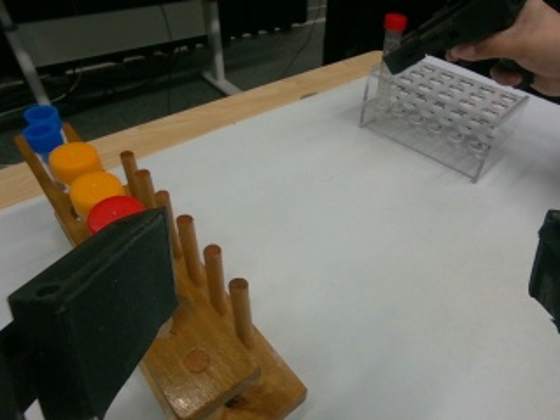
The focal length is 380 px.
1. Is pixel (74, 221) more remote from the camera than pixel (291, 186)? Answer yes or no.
No
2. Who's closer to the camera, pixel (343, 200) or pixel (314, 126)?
Pixel (343, 200)
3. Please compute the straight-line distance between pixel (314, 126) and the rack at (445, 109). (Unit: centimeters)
15.3 centimeters
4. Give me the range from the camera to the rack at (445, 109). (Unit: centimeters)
37.2 centimeters
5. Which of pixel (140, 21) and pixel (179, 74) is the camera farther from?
Pixel (179, 74)
